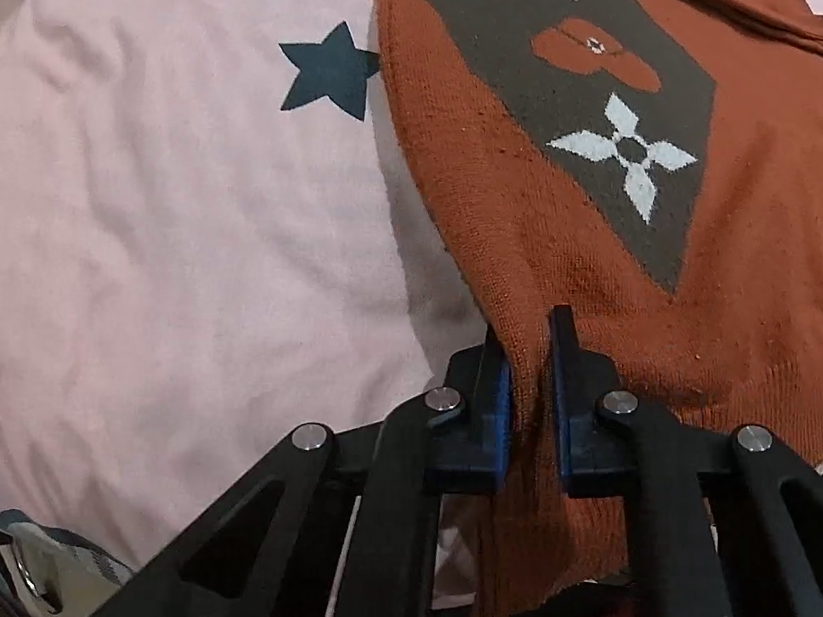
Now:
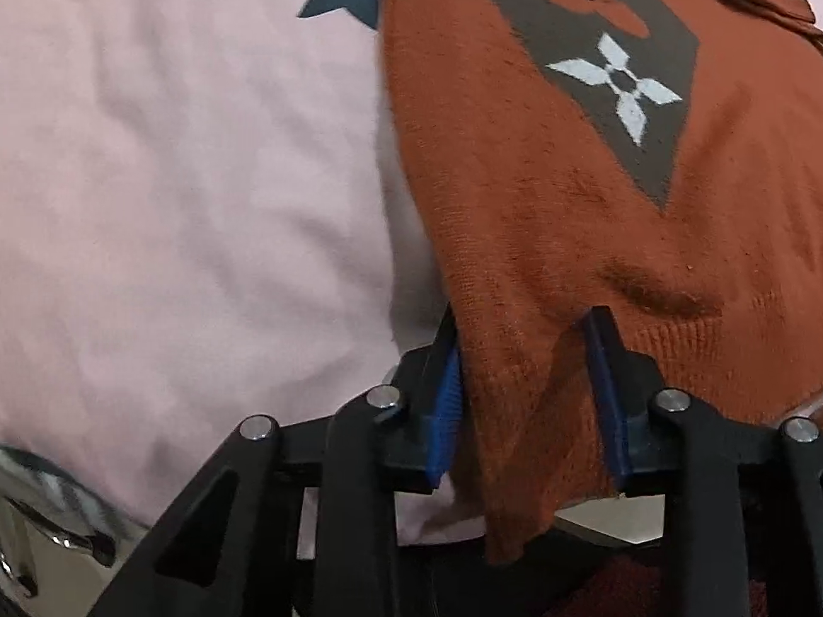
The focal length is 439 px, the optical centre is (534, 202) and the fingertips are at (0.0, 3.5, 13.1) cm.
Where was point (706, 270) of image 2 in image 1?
[715, 357]
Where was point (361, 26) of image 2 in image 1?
[346, 117]
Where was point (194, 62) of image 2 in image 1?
[178, 167]
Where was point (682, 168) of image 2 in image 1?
[695, 242]
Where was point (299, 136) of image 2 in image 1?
[287, 253]
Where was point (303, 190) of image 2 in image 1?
[297, 312]
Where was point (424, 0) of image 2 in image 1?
[413, 77]
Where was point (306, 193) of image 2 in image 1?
[299, 315]
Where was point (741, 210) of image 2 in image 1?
[758, 277]
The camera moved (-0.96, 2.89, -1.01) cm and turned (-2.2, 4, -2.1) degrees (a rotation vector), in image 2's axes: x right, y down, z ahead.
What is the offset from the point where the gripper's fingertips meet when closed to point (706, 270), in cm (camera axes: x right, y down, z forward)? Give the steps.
Match in image 1: (715, 357)
Lens distortion: too large to triangulate
Depth ~ 16.5 cm
Right of the camera ~ 6.9 cm
Down from the camera ~ 2.7 cm
From the fingertips = (right, down, depth) - fingertips = (6.9, 2.7, 16.5) - (0.0, 3.5, 13.1) = (6.9, -0.8, 3.4) cm
Between the fingers? no
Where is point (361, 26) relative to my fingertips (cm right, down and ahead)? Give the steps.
Match in image 1: (346, 117)
Lens distortion: too large to triangulate
Depth ~ 15.1 cm
Right of the camera ~ -6.7 cm
Down from the camera ~ -6.8 cm
From the fingertips = (right, down, depth) - fingertips = (-6.7, -6.8, 15.1) - (0.0, 3.5, 13.1) = (-6.7, -10.3, 2.0) cm
Between the fingers? no
